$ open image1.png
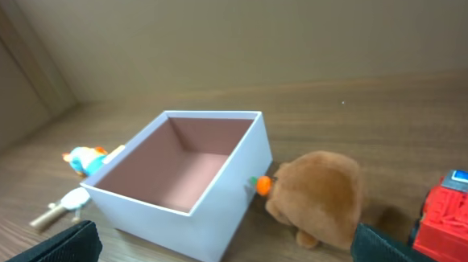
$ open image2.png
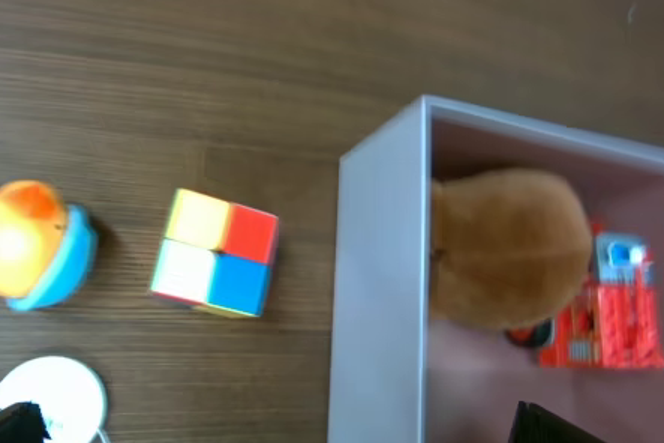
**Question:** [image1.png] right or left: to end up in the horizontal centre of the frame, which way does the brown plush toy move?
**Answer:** Left.

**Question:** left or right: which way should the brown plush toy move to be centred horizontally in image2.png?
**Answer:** Left.

